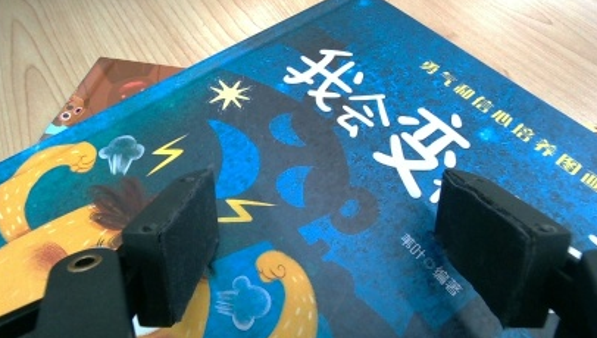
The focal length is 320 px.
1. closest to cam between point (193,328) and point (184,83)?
point (193,328)
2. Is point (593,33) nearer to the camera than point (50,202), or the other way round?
point (50,202)
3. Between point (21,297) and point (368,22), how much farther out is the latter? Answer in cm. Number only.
6.3
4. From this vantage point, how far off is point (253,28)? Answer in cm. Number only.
19.9
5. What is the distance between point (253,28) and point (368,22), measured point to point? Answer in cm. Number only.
7.7
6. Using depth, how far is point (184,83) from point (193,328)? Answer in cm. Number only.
9.7
